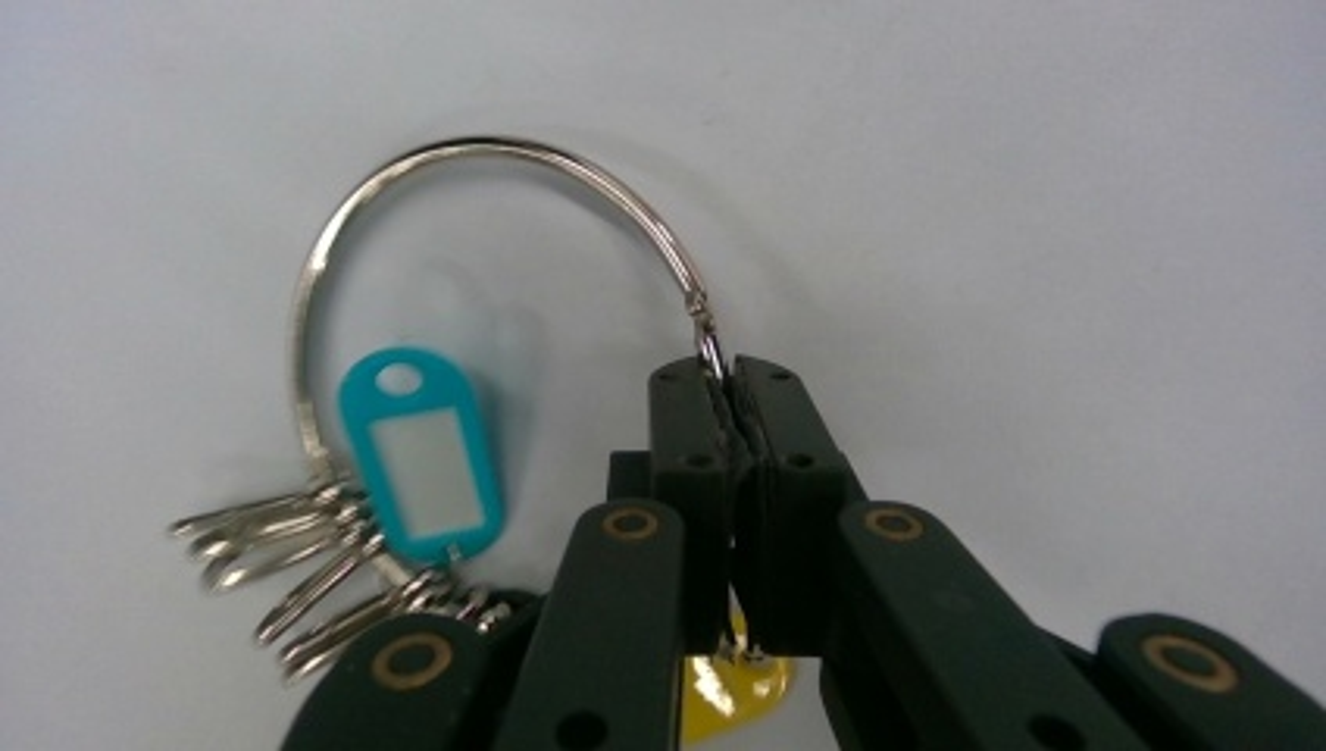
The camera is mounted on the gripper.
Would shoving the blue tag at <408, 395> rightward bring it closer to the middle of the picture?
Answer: Yes.
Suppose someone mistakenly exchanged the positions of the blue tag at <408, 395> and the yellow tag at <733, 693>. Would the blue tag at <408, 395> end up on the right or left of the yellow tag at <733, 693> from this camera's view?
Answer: Right.
